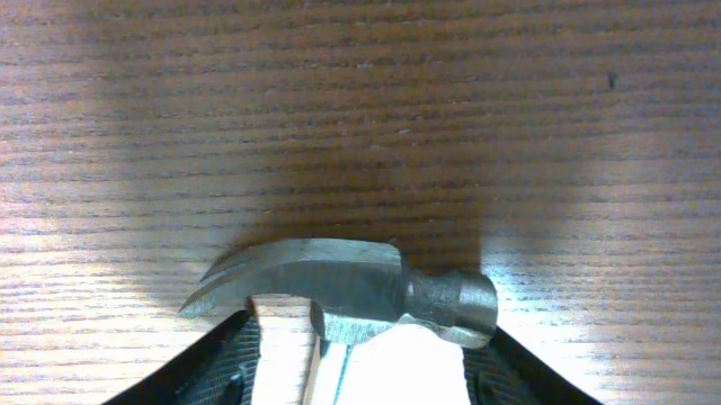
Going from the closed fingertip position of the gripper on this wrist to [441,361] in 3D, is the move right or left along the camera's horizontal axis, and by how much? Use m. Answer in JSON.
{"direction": "right", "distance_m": 0.023}

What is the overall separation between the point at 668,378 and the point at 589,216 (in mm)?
59

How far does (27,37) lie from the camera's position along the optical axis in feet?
0.241

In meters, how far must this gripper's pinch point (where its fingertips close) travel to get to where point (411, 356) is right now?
0.017

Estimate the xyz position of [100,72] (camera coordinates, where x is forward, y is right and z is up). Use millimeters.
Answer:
(75, -55, 27)

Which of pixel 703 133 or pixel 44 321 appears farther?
pixel 44 321

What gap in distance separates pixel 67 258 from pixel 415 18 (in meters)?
0.102

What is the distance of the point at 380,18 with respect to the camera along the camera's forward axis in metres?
0.070

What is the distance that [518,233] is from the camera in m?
0.086

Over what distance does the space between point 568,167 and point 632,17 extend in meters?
0.030

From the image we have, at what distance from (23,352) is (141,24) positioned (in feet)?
0.333

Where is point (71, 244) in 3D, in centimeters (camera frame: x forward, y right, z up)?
(9.1, -7.3, -1.1)

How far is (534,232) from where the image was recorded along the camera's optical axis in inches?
3.37

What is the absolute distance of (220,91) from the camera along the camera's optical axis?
0.250ft

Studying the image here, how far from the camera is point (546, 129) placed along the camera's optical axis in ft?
0.251

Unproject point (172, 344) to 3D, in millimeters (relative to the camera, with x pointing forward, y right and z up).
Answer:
(102, -53, -40)

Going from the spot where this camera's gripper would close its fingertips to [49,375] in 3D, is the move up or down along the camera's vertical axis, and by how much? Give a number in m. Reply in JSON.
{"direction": "down", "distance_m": 0.018}

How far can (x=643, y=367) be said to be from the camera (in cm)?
10.0

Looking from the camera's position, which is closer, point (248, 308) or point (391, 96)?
point (391, 96)

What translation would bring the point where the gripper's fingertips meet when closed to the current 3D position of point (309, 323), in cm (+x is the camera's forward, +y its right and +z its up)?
(0.2, -1.3, 0.2)

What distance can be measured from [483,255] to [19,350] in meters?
0.133

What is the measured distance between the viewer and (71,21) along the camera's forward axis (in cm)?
7.2

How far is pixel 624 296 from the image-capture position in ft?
0.300

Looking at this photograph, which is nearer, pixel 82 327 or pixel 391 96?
pixel 391 96
